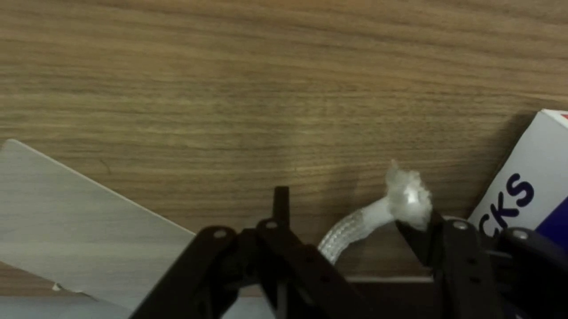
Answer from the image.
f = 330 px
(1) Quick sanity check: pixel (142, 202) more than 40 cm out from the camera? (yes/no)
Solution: no
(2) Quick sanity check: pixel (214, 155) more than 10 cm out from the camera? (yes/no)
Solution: yes
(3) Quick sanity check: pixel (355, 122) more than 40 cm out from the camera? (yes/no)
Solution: no
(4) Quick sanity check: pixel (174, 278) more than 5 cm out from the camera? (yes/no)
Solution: yes
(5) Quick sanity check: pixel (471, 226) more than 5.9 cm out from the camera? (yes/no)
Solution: yes
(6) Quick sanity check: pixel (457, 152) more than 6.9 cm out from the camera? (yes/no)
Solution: yes
